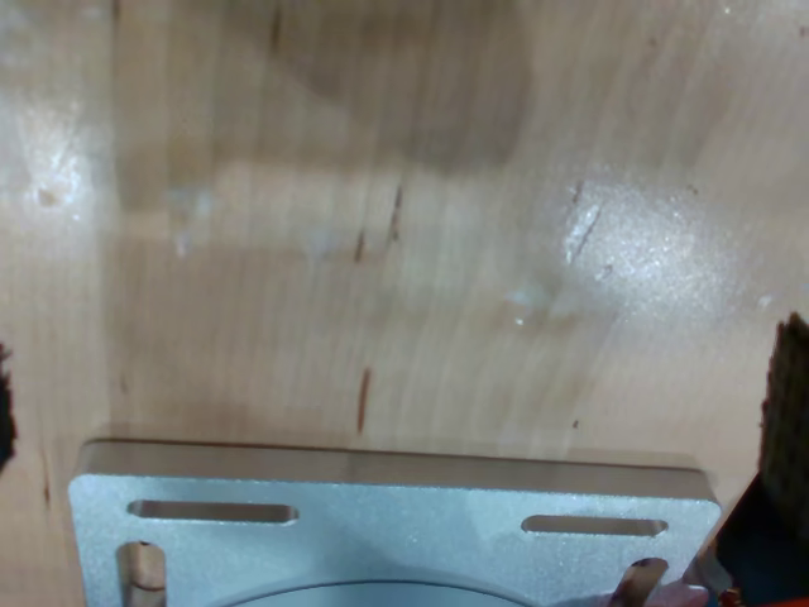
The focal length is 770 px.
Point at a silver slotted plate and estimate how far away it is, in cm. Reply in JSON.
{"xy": [257, 527], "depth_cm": 12.9}
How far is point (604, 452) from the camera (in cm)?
13.5
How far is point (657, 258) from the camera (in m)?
0.112
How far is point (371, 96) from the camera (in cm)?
9.4
